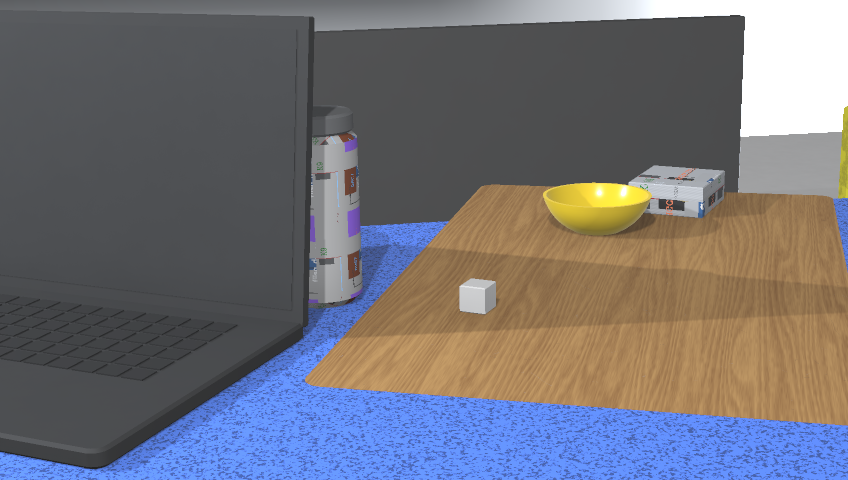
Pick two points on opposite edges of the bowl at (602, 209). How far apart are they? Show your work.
True size ~ 8.3 cm
Edge pixels: (549, 209), (645, 209)
Apparent size = 645 - 549 = 96 px
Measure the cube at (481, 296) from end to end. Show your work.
True size ~ 2.6 cm
Edge pixels: (460, 296), (495, 296)
Apparent size = 495 - 460 = 35 px
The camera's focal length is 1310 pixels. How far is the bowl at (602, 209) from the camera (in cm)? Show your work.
Distance = focal length * true size / apparent size = 1310 * 8.3 / 96 = 113.3 cm
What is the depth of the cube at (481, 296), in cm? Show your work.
Distance = focal length * true size / apparent size = 1310 * 2.6 / 35 = 97.3 cm
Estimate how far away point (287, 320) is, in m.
0.912
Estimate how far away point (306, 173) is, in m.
0.893
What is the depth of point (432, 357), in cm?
87.0
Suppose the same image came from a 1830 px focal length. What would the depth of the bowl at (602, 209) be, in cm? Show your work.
Distance = focal length * true size / apparent size = 1830 * 8.3 / 96 = 158.2 cm
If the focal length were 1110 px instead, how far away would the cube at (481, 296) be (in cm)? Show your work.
Distance = focal length * true size / apparent size = 1110 * 2.6 / 35 = 82.5 cm
